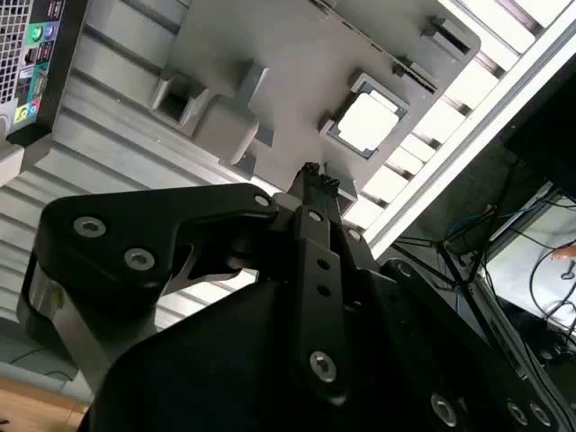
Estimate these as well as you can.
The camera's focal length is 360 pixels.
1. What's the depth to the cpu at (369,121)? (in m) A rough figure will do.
0.31
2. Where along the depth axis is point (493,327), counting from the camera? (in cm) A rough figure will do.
102
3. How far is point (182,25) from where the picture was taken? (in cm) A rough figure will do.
29
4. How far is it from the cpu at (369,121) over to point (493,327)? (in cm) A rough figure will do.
97
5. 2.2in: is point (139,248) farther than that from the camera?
yes
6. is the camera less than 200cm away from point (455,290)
yes
